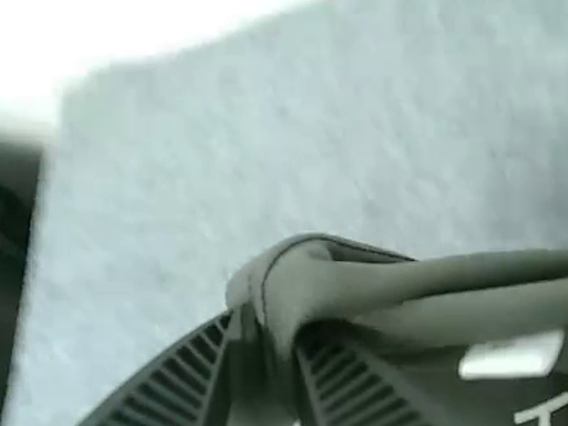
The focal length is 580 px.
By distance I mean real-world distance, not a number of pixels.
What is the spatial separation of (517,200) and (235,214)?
7.37 inches

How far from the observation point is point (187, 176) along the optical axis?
44.2cm

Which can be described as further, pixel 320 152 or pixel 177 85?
pixel 177 85

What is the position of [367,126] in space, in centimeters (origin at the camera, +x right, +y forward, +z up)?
(5.5, 38.2, 5.7)

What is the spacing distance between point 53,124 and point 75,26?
0.09 meters

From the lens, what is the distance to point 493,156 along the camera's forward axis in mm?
336

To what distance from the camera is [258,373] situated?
125 mm

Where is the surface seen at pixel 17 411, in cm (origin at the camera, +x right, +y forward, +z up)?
(-20.4, 44.9, -15.2)

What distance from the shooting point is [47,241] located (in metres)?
0.49

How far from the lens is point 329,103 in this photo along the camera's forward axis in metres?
0.40

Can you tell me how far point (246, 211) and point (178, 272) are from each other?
67 mm

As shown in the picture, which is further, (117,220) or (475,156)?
(117,220)

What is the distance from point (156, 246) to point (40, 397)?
0.472ft

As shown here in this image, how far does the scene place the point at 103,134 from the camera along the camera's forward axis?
0.50 m

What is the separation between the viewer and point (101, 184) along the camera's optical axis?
48.2 centimetres

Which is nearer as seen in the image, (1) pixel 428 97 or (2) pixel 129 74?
(1) pixel 428 97

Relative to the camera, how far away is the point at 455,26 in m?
0.37

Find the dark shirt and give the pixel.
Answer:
(493,299)
